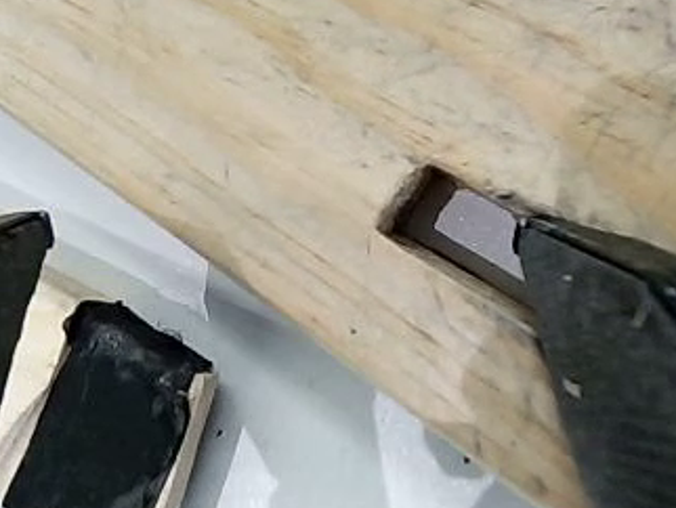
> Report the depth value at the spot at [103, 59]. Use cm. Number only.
11.5
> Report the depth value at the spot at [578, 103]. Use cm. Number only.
9.6
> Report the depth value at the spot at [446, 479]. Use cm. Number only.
11.9
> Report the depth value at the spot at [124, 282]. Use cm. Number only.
14.1
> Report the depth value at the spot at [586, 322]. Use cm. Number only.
8.0
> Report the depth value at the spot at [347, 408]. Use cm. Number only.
12.5
